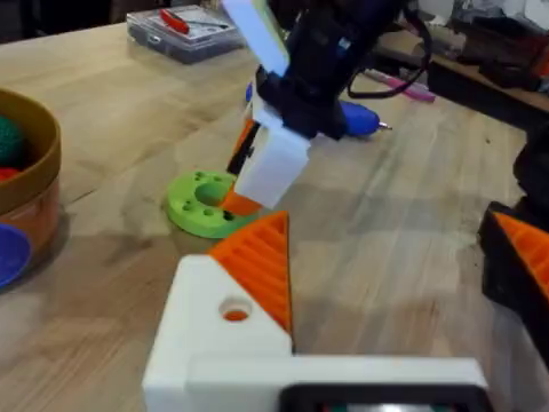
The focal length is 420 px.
Q: Please tell me whether the spot at (331,262) or the spot at (144,94) is farther from the camera.
A: The spot at (144,94)
Q: Distance from camera to the spot at (185,37): does it exceed 200 centimetres?
A: No
Q: What is the direct line distance between the spot at (144,94) and the spot at (331,262)? Give it in centimetres. Round it. Write numbers in words.
A: Thirty-six centimetres
Q: Need the farther of the spot at (466,18) and the spot at (64,210) from the camera.
A: The spot at (466,18)
Q: Between the spot at (185,37) and the spot at (64,210), how far is it? Give it in centimetres. Round it. Write numbers in words.
A: Forty-three centimetres
Q: Let me check the distance from the spot at (272,166) to the spot at (245,239). Give it in centimetres. Round it. Write numbers in words.
A: Eighteen centimetres
